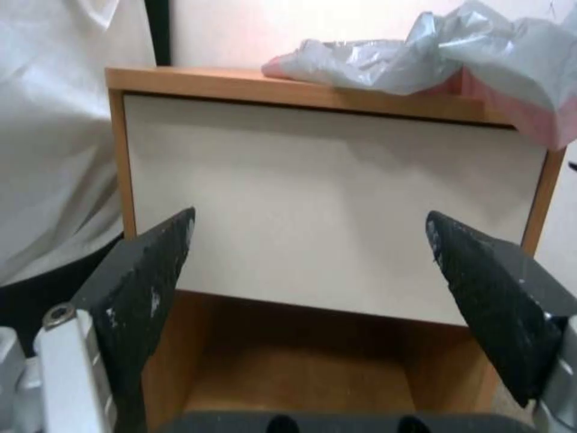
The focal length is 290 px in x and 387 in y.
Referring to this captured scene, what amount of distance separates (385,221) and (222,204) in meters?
0.146

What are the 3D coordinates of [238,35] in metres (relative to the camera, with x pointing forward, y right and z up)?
(0.538, -0.093, 0.250)

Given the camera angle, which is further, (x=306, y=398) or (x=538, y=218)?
(x=306, y=398)

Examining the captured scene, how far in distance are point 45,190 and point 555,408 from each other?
344mm

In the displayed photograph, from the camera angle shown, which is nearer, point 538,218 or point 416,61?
point 416,61

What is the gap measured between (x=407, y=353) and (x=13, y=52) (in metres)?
0.611

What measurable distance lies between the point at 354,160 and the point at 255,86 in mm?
92

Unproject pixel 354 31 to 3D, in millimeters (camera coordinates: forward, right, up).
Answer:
(517, 116, 246)

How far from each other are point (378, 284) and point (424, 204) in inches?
2.70

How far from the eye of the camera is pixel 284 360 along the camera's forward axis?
1.792 ft

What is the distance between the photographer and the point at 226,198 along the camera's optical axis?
0.267 meters

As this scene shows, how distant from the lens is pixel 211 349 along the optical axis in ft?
1.814

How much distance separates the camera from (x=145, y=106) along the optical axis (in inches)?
9.55

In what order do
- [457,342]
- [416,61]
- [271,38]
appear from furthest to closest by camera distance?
[271,38], [457,342], [416,61]

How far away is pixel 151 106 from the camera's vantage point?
24.2 centimetres

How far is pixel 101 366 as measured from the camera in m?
0.073

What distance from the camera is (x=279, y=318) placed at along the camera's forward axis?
63.6cm

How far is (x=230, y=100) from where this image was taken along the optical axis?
0.236 meters

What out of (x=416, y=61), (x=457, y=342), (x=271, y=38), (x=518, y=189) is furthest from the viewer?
(x=271, y=38)

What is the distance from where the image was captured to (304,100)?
0.723 ft

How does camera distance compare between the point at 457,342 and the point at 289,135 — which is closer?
the point at 289,135

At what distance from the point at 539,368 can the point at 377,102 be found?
169 mm

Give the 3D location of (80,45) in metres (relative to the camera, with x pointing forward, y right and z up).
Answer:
(0.309, -0.222, 0.137)
